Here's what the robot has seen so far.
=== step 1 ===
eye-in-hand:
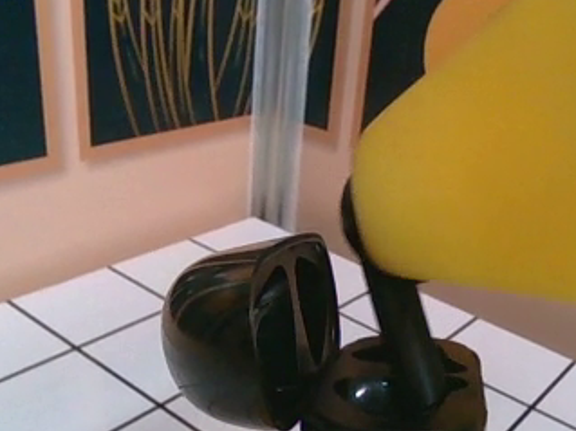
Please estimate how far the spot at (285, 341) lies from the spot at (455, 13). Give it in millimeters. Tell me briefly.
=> The distance is about 634 mm.
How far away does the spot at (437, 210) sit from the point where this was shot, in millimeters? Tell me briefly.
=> Maybe 69 mm.
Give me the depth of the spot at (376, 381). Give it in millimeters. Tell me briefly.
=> Around 83 mm.
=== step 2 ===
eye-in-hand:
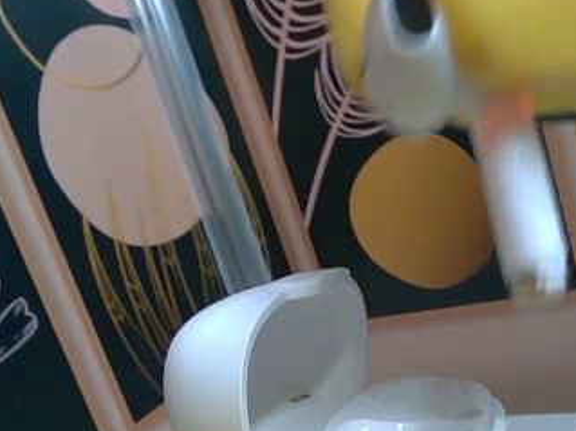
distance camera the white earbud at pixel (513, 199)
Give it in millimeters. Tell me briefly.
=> 65 mm.
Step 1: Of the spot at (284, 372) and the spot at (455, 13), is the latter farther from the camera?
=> yep
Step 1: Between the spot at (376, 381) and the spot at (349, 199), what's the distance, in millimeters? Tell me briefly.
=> Around 22 mm.
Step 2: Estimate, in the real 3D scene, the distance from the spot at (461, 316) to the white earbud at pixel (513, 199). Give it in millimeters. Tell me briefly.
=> approx 766 mm
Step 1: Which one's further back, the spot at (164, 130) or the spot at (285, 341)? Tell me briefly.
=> the spot at (164, 130)
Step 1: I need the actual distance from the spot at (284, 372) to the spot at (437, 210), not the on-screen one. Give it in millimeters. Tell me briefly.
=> Roughly 35 mm in a straight line.
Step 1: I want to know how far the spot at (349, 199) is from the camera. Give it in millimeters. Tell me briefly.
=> Depth: 78 mm.
